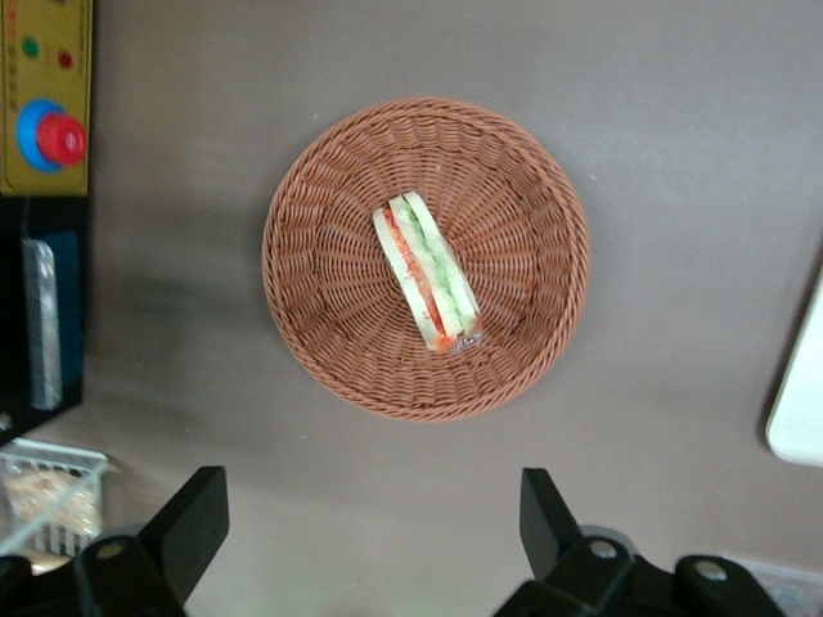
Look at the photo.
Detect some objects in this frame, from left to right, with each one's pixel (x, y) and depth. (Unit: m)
1. packaged bread: [31, 492], 0.575 m
2. white plastic basket: [41, 532], 0.593 m
3. black yellow control box: [46, 46], 0.408 m
4. wrapped sandwich: [441, 301], 0.393 m
5. brown wicker basket: [508, 212], 0.469 m

